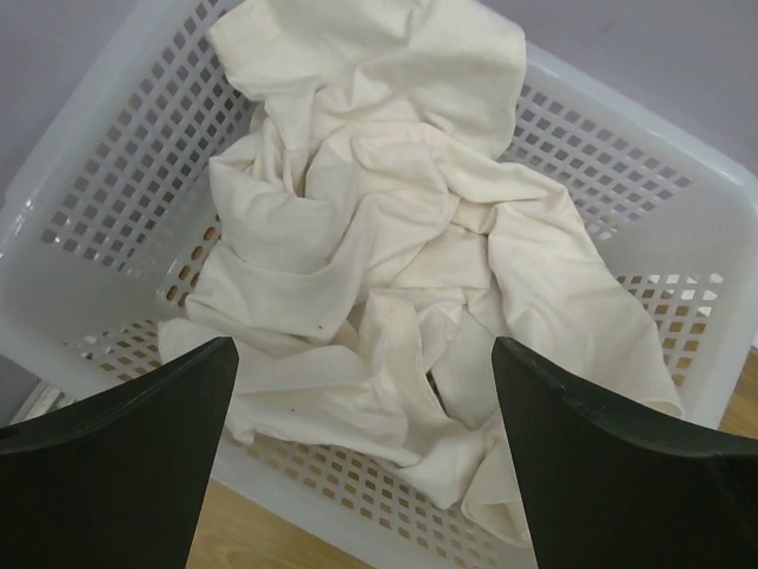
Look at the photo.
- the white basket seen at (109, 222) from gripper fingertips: 19.2 cm
